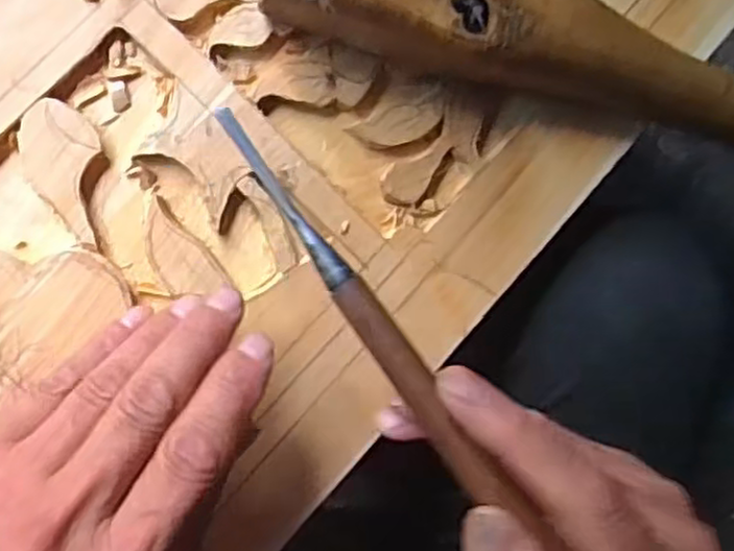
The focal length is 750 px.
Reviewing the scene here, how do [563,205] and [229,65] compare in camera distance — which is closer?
[229,65]

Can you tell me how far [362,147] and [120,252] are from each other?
116 mm

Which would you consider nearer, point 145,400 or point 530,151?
point 145,400

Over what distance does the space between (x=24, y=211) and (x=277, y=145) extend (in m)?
0.110

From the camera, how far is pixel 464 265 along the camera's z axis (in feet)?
1.136

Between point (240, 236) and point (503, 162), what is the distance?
0.408ft

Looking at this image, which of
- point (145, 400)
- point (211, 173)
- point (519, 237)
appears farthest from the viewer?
point (519, 237)

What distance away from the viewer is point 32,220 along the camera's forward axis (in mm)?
295

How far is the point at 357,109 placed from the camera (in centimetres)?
33.4

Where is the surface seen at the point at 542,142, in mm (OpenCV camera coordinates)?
(78, -62, 353)

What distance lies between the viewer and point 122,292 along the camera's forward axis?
0.300m

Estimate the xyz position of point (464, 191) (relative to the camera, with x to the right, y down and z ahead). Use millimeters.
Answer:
(42, -39, 346)

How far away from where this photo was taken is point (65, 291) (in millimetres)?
293

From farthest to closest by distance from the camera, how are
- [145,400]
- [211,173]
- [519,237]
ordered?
[519,237] > [211,173] > [145,400]

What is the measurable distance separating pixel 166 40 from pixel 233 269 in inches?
4.02

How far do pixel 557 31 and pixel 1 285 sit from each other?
0.246m

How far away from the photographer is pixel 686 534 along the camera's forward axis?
0.255 metres

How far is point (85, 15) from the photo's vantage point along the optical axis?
0.947 ft

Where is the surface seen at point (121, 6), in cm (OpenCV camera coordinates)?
(-10.2, -11.2, 29.3)

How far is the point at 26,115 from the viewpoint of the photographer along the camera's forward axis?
0.936 feet

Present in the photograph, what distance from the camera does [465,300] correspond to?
1.143ft

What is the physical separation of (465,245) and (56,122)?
0.186 m
